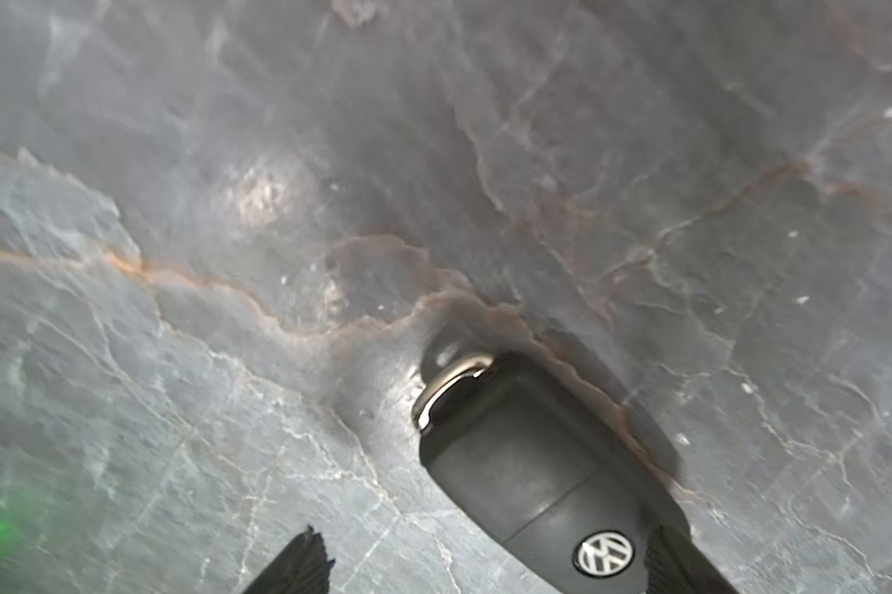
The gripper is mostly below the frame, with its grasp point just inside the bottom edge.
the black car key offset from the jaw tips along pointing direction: 1.0 centimetres
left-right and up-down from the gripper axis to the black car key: Right: 1.0 centimetres, then up: 1.2 centimetres
